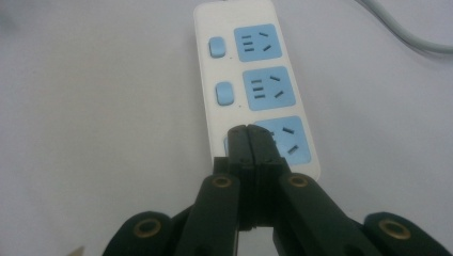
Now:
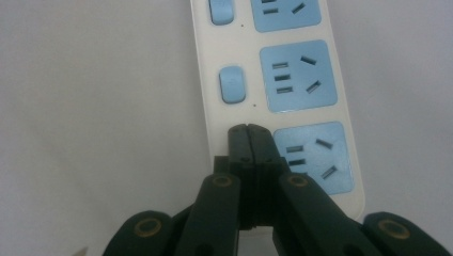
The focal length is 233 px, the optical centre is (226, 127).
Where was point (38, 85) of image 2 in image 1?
[83, 102]
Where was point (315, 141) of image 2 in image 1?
[282, 129]
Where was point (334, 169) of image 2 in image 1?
[297, 147]
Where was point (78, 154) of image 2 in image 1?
[108, 150]
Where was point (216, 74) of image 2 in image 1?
[213, 87]
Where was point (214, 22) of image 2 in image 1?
[212, 56]
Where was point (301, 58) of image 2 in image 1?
[270, 77]
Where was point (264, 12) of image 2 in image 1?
[245, 50]
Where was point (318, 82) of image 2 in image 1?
[282, 91]
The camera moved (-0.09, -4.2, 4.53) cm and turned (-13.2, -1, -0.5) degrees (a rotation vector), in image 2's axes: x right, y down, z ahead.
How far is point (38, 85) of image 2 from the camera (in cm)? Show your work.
Match in image 1: (83, 102)
Lens distortion: small
Without the rotation = (83, 102) rotated by (13.2, 1, 0.5) degrees = (82, 45)
Parallax in x = 82 − 38 = 44 px
Pixels from centre = 82 − 226 = -144 px
Depth = (focal length × move right − pixels from centre × move ahead) ÷ parallax = (233 × (-0.09) − (-144) × 4.53) ÷ 44 = (-20.97 − (-652.32)) ÷ 44 = 631.35 ÷ 44 = 14.3 cm
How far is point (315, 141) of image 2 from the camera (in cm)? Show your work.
Match in image 1: (282, 129)
Lens distortion: small
Without the rotation = (282, 129) rotated by (13.2, 1, 0.5) degrees = (288, 75)
Parallax in y = 75 − 141 = -66 px
Pixels from centre = 75 − 127 = -52 px
Depth = (focal length × move down − pixels from centre × move ahead) ÷ parallax = (233 × (-4.2) − (-52) × 4.53) ÷ (-66) = (-978.6 − (-235.56)) ÷ (-66) = -743.04 ÷ (-66) = 11.3 cm
